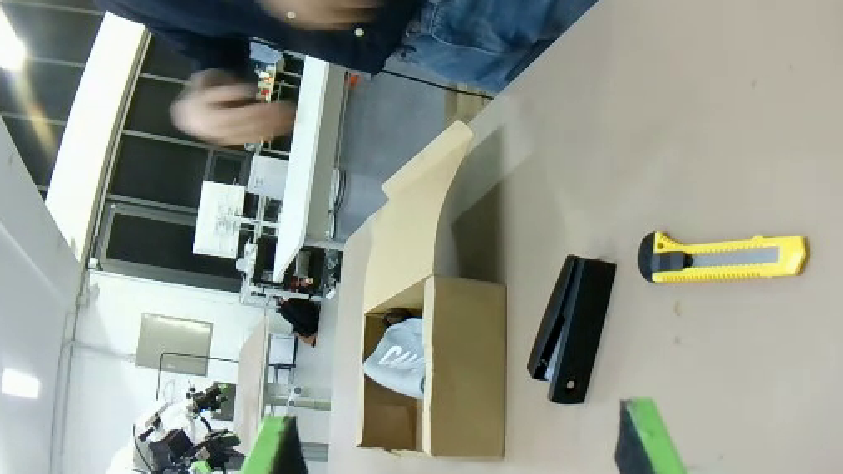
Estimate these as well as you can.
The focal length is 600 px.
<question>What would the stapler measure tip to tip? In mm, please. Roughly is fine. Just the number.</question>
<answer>119</answer>
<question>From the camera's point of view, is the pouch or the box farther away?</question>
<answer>pouch</answer>
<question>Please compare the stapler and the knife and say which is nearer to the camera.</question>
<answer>knife</answer>
